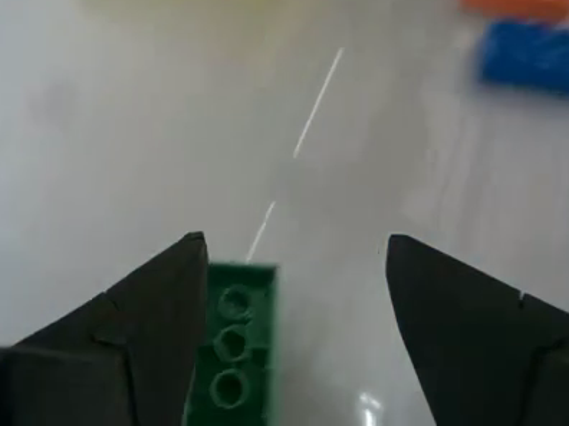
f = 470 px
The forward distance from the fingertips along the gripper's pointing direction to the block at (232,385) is 3.1 centimeters.
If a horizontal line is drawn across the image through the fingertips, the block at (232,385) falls below it.
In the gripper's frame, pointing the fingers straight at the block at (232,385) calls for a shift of 1.9 centimeters to the left and 7.1 centimeters down.
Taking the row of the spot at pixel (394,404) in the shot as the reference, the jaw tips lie above it.
